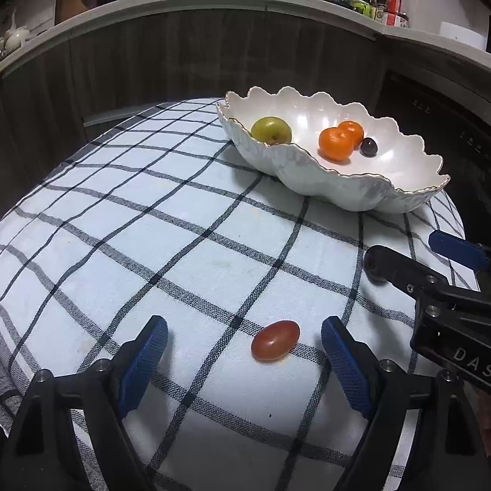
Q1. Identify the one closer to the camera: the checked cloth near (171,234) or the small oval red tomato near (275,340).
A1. small oval red tomato

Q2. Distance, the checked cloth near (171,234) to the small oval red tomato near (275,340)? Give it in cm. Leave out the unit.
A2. 11.4

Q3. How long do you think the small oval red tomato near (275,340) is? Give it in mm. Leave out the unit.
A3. 30

